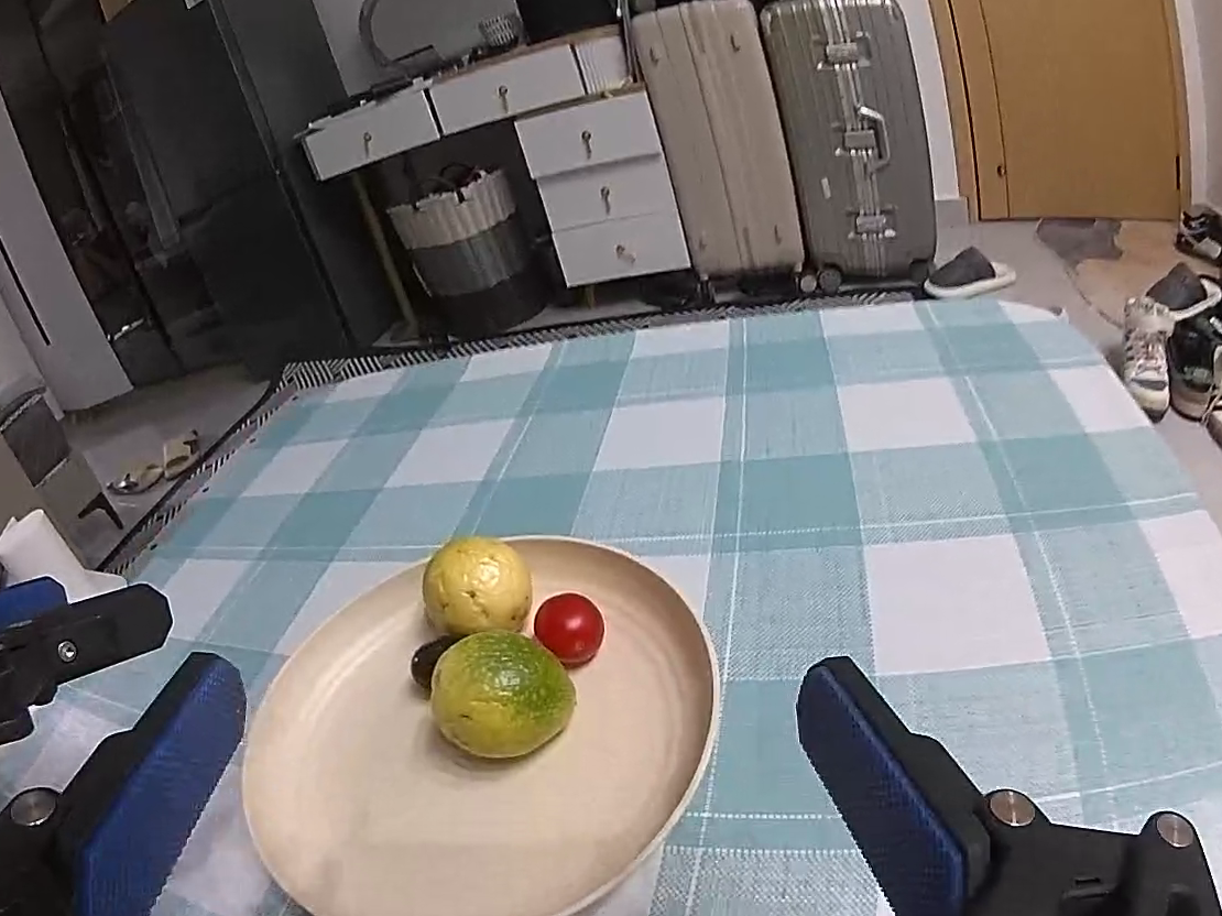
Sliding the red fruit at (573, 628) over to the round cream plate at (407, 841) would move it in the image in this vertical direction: down.
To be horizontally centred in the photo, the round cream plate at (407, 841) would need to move right.
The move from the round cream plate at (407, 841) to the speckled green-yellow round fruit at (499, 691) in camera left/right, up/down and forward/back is 1.5 inches right, 2.6 inches up and 0.0 inches back.
